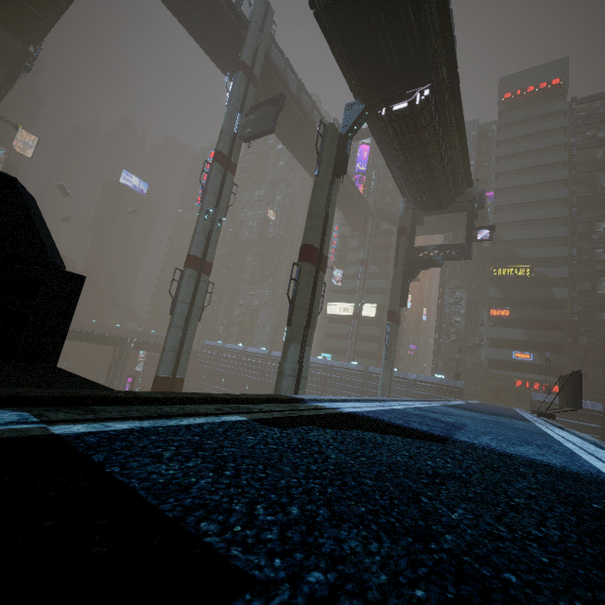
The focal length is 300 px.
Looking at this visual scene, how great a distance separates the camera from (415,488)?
5.44ft

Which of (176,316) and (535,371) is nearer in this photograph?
(176,316)

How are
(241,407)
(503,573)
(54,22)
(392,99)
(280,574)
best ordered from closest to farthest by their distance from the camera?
(280,574) → (503,573) → (241,407) → (392,99) → (54,22)

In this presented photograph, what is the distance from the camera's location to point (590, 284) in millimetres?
41625

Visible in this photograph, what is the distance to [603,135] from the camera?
45.2m

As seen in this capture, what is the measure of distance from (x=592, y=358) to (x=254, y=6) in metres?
55.7

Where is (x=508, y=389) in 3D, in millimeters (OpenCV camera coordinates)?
(29439, 12520, 43312)

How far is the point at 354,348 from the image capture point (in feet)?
157

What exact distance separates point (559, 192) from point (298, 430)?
5801 cm

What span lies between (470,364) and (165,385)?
4381cm

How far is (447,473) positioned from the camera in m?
2.08

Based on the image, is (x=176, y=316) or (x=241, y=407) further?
(x=176, y=316)

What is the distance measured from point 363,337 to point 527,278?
27.0m

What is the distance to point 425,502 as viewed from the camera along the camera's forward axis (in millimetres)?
1481

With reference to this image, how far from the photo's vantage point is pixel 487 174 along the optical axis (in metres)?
52.9

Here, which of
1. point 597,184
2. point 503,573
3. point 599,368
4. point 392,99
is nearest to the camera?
point 503,573

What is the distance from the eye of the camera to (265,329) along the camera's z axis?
72500 mm

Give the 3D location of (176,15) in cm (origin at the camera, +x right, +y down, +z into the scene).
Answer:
(-1147, -2608, 2750)

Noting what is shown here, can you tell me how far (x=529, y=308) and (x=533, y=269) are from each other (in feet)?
18.4

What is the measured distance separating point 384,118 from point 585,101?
5073 centimetres

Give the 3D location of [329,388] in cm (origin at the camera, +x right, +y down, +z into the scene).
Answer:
(397, 1262, 4462)

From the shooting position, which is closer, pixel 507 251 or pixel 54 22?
pixel 54 22

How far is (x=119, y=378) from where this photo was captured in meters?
51.8
